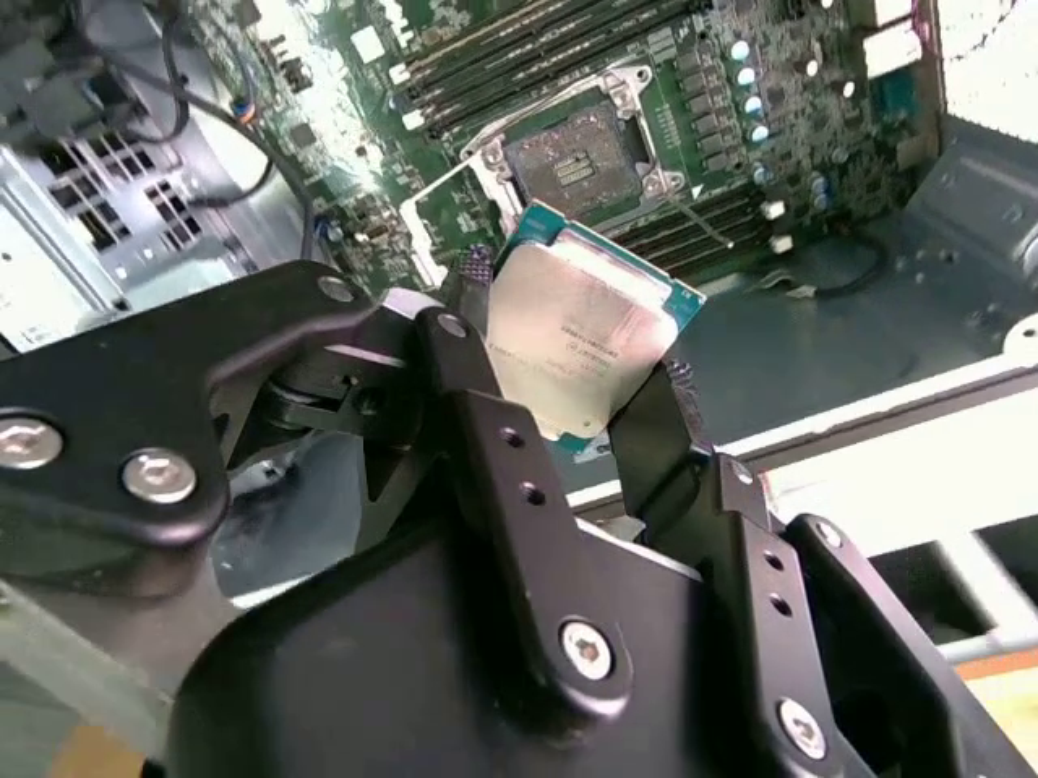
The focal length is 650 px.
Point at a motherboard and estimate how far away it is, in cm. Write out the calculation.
Position in the image: (716, 133)
Opposite edges: (278, 146), (917, 146)
Span in pixels = 917 - 278 = 639 px
Real span: about 31.6 cm
Distance = focal length * real span / span in pixels = 650 * 31.6 / 639 = 32.1 cm
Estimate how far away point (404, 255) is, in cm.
36.4
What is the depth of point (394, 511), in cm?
9.5
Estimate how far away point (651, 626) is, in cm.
7.9
